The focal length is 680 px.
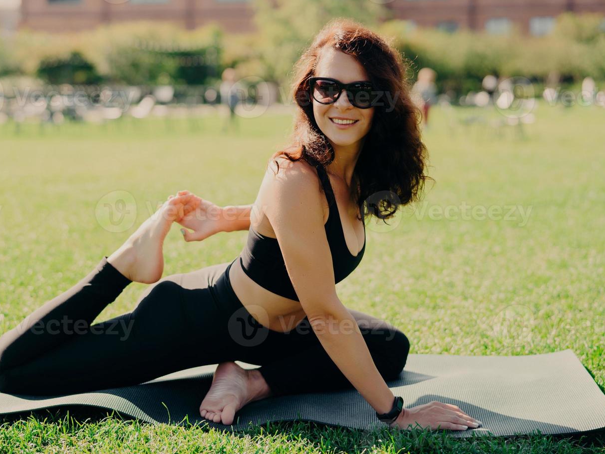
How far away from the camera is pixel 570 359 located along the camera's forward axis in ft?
9.98

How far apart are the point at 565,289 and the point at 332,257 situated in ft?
8.48

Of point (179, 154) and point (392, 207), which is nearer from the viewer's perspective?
point (392, 207)

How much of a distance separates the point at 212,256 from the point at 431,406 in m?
3.11

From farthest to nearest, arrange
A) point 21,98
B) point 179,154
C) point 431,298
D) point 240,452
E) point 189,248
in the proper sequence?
point 21,98
point 179,154
point 189,248
point 431,298
point 240,452

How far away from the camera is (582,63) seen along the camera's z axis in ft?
112

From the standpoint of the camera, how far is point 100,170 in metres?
9.86

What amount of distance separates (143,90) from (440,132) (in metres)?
18.7

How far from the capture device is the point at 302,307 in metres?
2.46

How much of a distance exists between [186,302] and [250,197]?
17.3 ft

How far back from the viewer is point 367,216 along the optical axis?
260 centimetres

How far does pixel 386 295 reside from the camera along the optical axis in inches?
171

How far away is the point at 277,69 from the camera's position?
109 ft

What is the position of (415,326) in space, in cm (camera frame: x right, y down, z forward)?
(62, 55, 377)

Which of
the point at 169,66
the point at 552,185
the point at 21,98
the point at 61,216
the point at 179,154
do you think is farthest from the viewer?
the point at 169,66

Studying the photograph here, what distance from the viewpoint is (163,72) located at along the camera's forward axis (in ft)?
107

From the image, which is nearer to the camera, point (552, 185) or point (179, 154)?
point (552, 185)

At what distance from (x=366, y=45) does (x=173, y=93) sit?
2987cm

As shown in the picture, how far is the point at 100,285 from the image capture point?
2474 millimetres

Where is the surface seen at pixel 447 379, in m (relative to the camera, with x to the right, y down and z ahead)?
(0.60, 0.63, 2.84)

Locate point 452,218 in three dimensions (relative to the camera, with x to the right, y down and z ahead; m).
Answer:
(1.45, -0.09, 6.65)

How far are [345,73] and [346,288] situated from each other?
2.44 m

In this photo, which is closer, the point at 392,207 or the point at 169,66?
the point at 392,207
